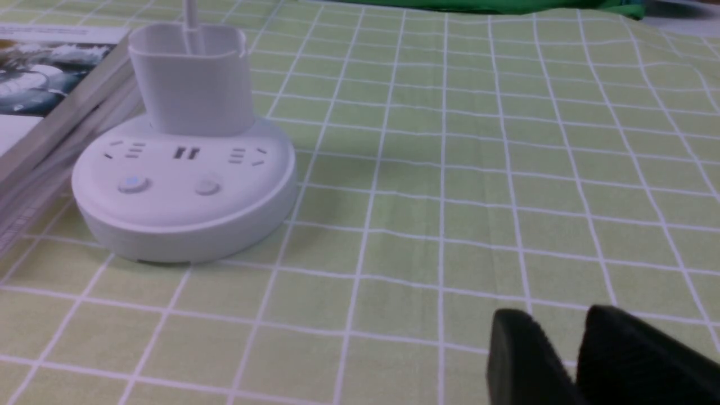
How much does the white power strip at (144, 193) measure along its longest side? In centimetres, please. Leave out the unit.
12.9
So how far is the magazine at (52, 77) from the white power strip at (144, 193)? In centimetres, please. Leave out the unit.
15.5
